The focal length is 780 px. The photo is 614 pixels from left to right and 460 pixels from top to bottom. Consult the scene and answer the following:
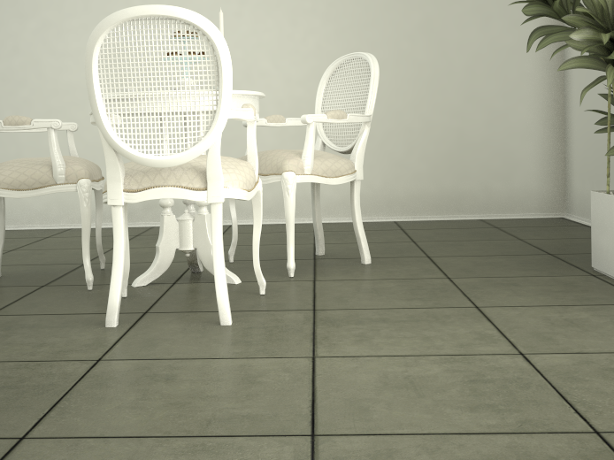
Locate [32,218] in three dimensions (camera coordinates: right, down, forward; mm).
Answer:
(-2070, -82, 5834)

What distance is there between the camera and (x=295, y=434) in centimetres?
168

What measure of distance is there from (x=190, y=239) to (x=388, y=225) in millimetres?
2350

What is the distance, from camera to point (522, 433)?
1.67m

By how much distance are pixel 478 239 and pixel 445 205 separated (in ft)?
3.71

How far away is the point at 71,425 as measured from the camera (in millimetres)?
1755

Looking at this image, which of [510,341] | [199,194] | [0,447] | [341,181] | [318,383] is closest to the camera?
[0,447]

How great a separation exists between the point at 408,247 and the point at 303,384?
2490mm

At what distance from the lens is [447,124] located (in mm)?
5720

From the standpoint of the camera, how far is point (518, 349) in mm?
2292

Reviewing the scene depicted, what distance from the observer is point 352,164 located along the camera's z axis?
3.79 metres

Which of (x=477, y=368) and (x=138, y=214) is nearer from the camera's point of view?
(x=477, y=368)

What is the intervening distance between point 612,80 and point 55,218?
4.20 metres

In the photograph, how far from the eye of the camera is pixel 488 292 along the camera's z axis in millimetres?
3116

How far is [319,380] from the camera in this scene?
2.04 meters

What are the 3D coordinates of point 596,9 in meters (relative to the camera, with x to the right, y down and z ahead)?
(1.14, -0.87, 3.06)

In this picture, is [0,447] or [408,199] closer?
[0,447]

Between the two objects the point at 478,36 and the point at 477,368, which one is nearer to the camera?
the point at 477,368

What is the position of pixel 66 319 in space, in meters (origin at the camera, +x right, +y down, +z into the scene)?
(-0.86, 0.32, 2.79)

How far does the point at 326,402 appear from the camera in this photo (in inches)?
73.9

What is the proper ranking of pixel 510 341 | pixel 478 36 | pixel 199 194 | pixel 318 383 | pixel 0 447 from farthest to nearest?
pixel 478 36 > pixel 199 194 > pixel 510 341 > pixel 318 383 > pixel 0 447

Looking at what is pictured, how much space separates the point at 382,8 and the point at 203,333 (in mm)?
3746

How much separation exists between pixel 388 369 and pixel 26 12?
4659 mm
